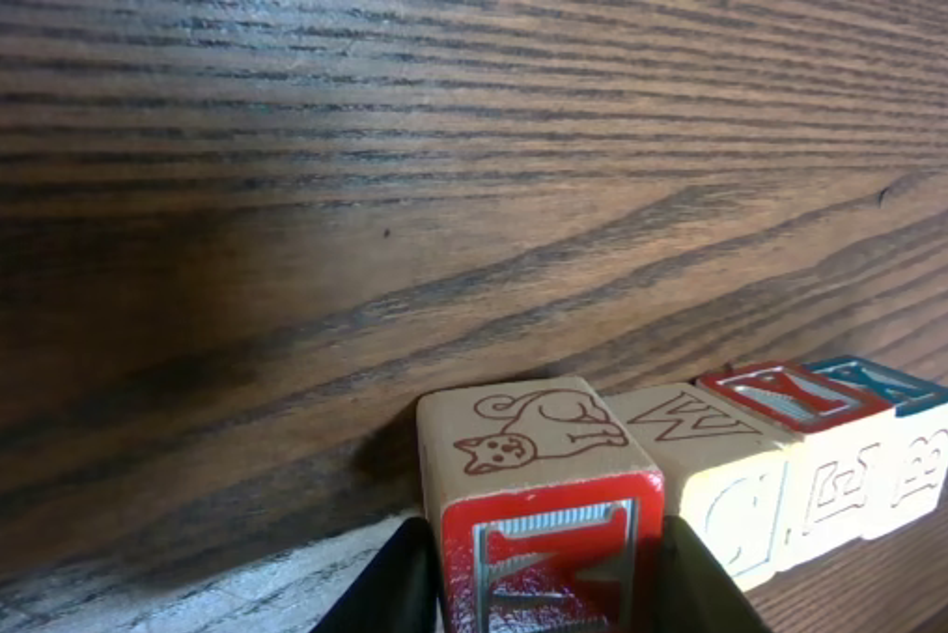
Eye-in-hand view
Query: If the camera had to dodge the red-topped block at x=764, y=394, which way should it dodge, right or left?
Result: Left.
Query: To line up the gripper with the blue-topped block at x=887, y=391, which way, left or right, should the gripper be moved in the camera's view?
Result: Right.
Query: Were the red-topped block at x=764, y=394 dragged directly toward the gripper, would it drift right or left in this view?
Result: Left.
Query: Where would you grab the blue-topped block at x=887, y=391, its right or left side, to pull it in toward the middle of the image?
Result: Left.
